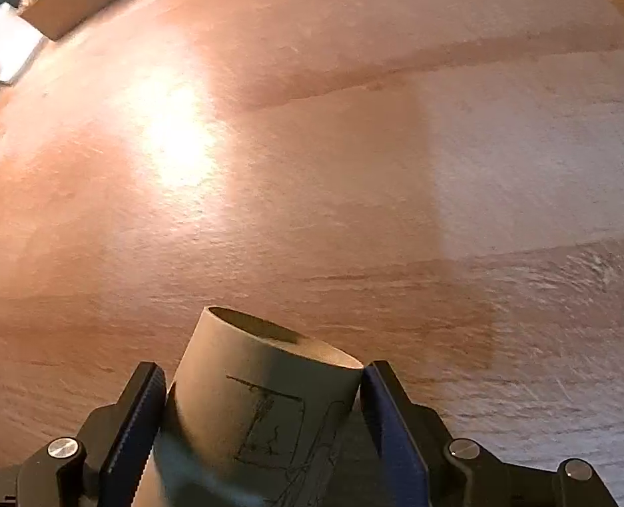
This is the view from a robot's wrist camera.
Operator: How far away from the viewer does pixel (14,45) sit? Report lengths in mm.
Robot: 377
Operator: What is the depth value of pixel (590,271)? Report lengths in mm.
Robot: 131
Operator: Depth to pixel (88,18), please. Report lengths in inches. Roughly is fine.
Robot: 14
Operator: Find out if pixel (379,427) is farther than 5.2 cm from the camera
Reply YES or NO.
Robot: YES
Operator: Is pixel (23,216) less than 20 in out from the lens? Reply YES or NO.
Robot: YES
